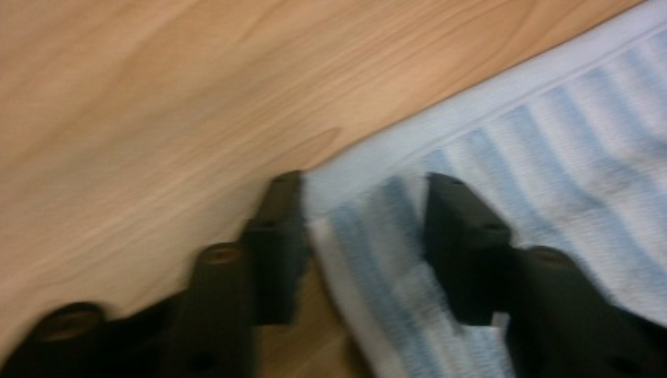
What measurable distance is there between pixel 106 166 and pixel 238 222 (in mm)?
47

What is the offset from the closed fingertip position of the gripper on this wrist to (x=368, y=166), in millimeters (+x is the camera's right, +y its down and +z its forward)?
(2, -15, 3)

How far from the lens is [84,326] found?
0.189 feet

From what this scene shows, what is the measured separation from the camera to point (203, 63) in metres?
0.12

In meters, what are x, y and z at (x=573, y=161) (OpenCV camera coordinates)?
(0.086, -0.010, 0.122)

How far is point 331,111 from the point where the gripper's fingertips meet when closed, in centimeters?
3.7

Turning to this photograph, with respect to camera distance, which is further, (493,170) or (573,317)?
(493,170)

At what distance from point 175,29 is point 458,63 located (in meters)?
0.10

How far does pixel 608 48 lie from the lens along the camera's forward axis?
132 millimetres

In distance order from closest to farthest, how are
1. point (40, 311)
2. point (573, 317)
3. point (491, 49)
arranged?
1. point (573, 317)
2. point (40, 311)
3. point (491, 49)

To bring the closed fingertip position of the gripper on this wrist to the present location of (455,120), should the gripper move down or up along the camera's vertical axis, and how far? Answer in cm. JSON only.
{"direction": "up", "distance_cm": 3.2}

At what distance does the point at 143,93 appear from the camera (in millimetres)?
116

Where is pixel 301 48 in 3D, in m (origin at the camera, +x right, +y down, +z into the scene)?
(-0.012, -0.051, 0.124)

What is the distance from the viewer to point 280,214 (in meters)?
0.08

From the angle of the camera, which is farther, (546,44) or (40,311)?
(546,44)

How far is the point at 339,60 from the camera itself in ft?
0.41

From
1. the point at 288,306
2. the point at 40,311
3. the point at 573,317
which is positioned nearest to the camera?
the point at 573,317

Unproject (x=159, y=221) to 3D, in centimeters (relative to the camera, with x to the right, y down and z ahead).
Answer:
(-5.6, 1.0, 10.9)

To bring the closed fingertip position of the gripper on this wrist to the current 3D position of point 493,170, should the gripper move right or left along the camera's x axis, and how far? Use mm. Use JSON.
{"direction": "right", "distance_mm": 46}

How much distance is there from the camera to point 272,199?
0.274 feet

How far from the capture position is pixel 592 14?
0.13m

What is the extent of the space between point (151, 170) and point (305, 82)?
6.0 centimetres

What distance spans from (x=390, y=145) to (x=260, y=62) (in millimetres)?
55

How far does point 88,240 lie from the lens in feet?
0.35

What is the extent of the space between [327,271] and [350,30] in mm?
87
